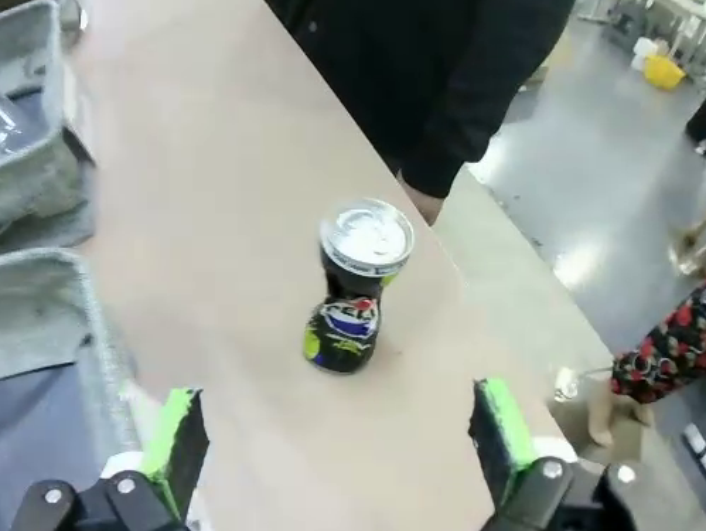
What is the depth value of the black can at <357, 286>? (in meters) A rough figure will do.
0.29 m, roughly.
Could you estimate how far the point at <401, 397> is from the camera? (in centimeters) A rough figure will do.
About 37 cm from the camera.
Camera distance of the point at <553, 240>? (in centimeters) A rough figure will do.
Around 173 cm.
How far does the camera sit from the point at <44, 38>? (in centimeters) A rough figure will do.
Roughly 48 cm from the viewpoint.
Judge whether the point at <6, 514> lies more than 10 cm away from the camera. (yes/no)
yes
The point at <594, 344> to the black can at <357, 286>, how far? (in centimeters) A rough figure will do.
Approximately 143 cm.
